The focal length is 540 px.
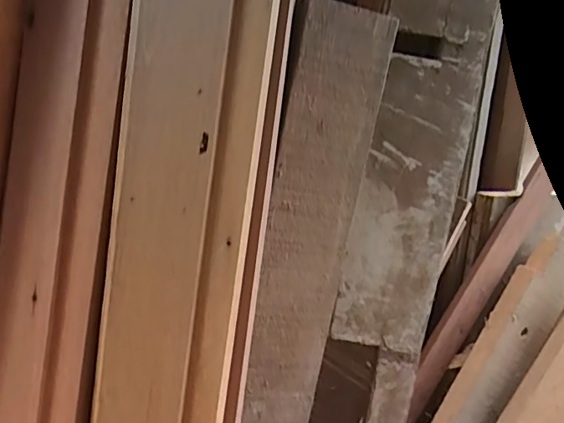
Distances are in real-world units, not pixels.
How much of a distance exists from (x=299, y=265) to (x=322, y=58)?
0.777ft

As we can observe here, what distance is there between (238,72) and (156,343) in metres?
0.277

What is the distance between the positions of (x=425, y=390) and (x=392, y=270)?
0.760 feet

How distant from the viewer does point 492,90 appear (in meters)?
0.806

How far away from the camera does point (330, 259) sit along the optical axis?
25.14 inches

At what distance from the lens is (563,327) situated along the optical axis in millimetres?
766

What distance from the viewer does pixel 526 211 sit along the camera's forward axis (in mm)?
806

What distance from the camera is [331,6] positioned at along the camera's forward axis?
0.590 metres

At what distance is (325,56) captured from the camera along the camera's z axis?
60.2 centimetres

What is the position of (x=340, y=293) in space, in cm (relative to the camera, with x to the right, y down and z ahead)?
(7.7, 10.7, 70.6)

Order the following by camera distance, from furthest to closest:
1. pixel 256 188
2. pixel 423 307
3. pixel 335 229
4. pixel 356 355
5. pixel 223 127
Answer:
pixel 356 355 > pixel 423 307 > pixel 335 229 > pixel 256 188 > pixel 223 127

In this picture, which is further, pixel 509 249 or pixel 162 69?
pixel 509 249

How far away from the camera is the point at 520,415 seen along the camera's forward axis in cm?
75.3

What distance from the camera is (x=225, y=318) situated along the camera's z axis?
53.6 cm

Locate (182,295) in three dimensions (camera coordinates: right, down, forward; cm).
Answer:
(-9.6, 8.1, 52.1)

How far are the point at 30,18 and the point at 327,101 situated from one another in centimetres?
31.9

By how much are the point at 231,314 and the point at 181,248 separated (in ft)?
0.280

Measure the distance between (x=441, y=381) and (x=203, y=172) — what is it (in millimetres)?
524

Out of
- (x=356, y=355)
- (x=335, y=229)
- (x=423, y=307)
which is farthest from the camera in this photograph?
(x=356, y=355)

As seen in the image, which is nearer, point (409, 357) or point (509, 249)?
point (409, 357)

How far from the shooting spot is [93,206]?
0.549 m

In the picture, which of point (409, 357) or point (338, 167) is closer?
point (338, 167)

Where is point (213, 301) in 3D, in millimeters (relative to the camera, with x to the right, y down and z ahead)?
(-67, 88, 530)
